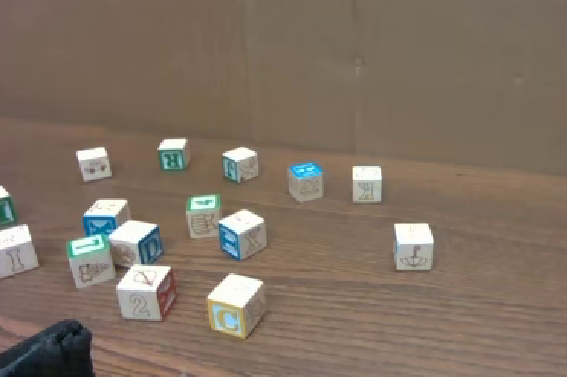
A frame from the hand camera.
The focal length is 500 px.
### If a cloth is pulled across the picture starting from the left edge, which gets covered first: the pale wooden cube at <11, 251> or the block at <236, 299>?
The pale wooden cube.

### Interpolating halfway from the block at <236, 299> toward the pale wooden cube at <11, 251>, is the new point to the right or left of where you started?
Left.

